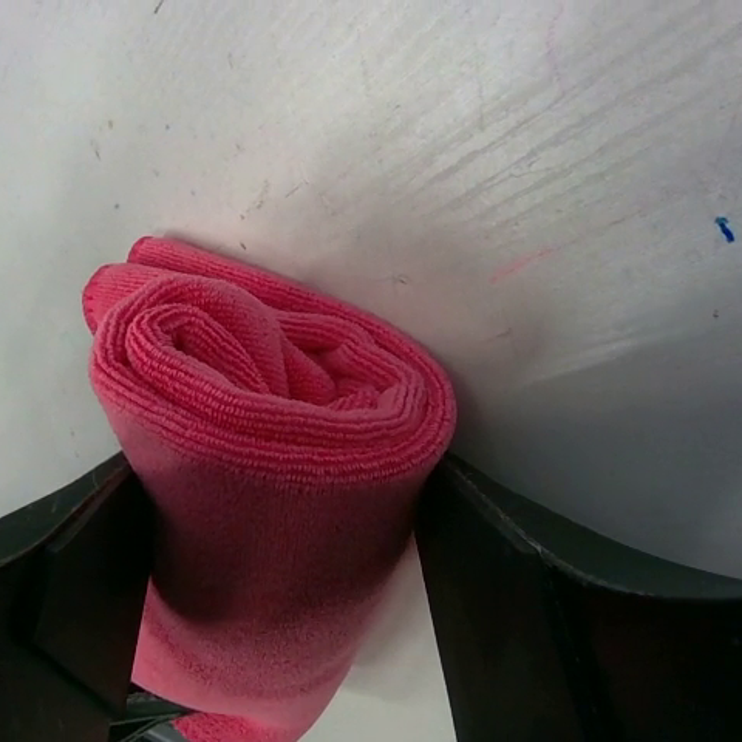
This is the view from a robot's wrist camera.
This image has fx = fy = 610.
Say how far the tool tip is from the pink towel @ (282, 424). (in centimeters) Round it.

It's 4 cm.

